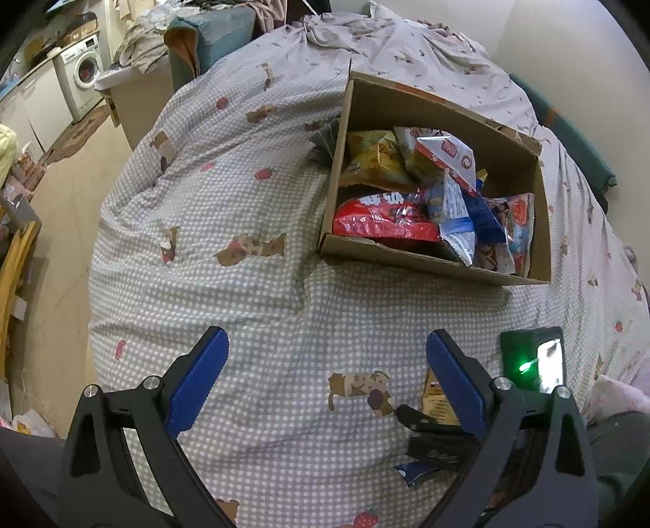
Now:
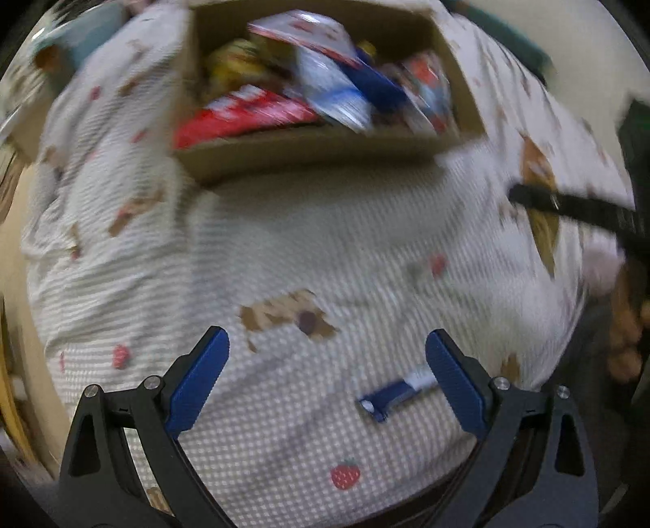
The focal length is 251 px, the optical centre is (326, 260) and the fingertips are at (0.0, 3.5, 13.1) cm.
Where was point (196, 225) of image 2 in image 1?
[312, 292]
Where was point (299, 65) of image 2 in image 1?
[436, 185]
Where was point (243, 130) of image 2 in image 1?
[388, 237]
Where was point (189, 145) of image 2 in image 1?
[345, 236]
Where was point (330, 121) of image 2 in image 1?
[447, 246]
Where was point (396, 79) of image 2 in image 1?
[497, 212]
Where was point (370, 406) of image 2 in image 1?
[403, 472]
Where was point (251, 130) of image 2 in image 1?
[393, 239]
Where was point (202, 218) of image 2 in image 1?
[320, 289]
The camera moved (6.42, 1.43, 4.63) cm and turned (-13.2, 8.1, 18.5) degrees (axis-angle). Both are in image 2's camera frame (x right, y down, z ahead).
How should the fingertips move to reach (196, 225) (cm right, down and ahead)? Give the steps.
Same point in image 1: (312, 292)
Lens distortion: too large to triangulate
Depth ≈ 18.9 cm
Right of the camera ≈ -10.9 cm
Down from the camera ≈ -2.9 cm
Offset = (right, down, depth) - fingertips = (-10.9, -2.9, 18.9) - (0.0, 3.5, 13.1) = (-10.9, -6.4, 5.8) cm
If I closed now, would that point be between the fingertips? no
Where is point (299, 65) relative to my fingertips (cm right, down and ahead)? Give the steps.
Same point in image 1: (436, 185)
Lens distortion: too large to triangulate
Depth ≈ 15.3 cm
Right of the camera ≈ -2.1 cm
Down from the camera ≈ -15.5 cm
Offset = (right, down, depth) - fingertips = (-2.1, -15.5, 15.3) - (0.0, 3.5, 13.1) = (-2.1, -19.0, 2.2) cm
If I closed now, would that point be between the fingertips? no
